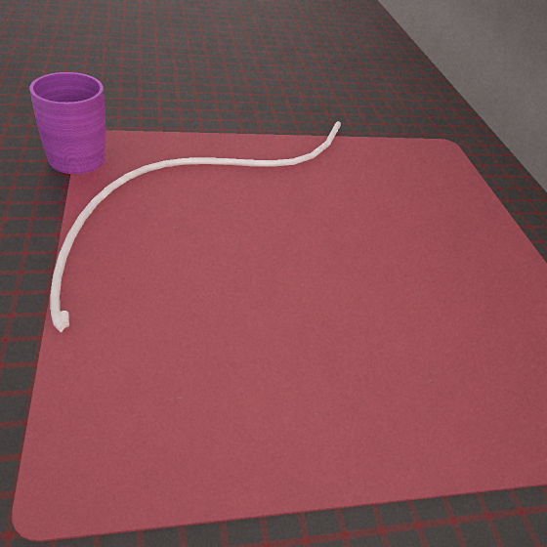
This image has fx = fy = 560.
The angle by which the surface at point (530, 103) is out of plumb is 0 degrees.
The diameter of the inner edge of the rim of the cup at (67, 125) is 5.7 cm.
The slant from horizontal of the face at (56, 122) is 89 degrees.
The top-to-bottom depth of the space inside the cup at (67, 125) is 7.3 cm.
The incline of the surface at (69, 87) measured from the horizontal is 89 degrees.
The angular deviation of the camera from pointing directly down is 47 degrees.
